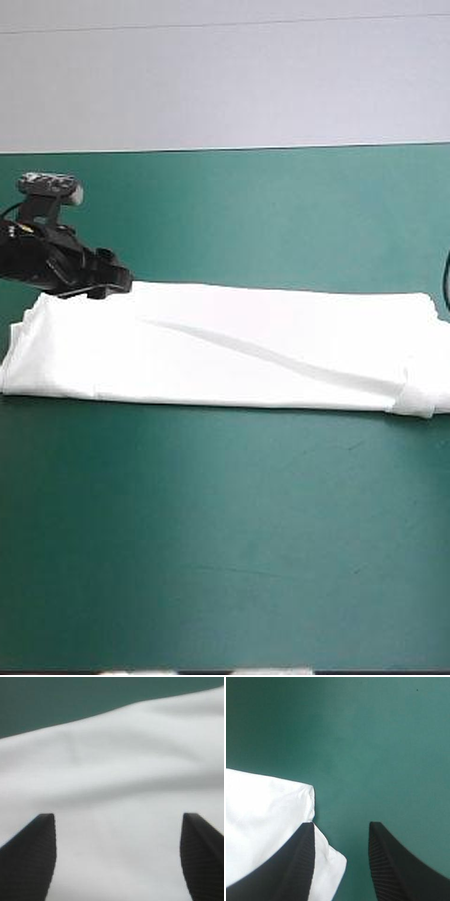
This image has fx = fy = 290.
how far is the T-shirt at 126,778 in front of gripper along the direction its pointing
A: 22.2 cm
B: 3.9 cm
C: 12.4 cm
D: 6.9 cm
C
